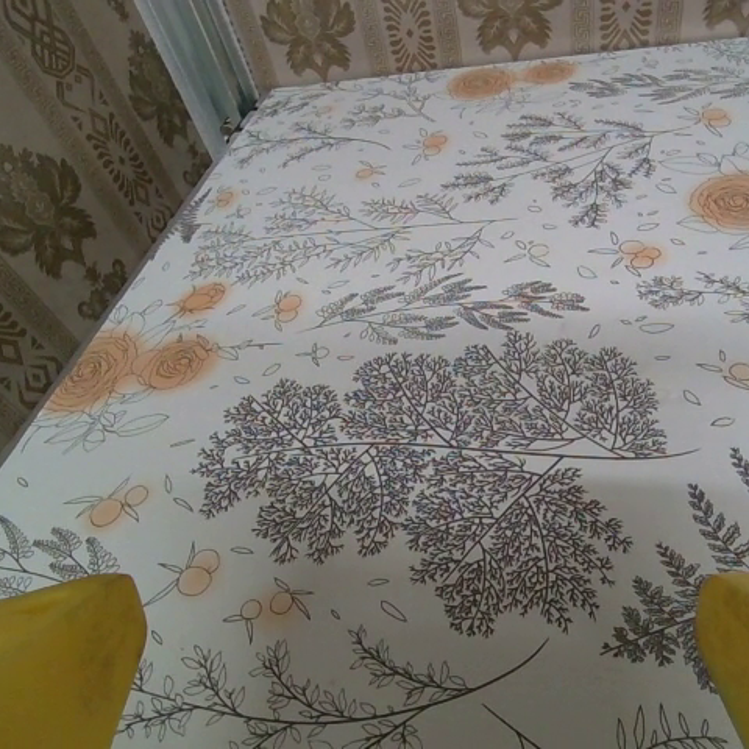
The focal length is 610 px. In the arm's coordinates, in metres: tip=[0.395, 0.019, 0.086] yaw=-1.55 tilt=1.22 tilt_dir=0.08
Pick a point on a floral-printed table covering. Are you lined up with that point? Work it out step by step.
Floral-printed table covering: at (495, 354)
Where the gripper would land if lowered vertically: (491, 720)
Gap right in the image ≈ 0.010 m
Gap up in the image ≈ 0.118 m
Image right, in the arm's axes = (cos(yaw), sin(yaw)) = (cos(-1.55), sin(-1.55)) = (0.021, -1.000)
Image up, in the arm's axes = (-sin(yaw), cos(yaw)) = (1.000, 0.021)
Move = gap right · image right + gap up · image up = 0.010 · (0.021, -1.000) + 0.118 · (1.000, 0.021) = (0.118, -0.008) m
Goal = tip + move = (0.395, 0.019) + (0.118, -0.008) = (0.513, 0.011) m
Distance to move = √(0.118² + (-0.008)²) = 0.118 m
Lined up (within 0.02 m)? 0.118 ≥ 0.02, so no
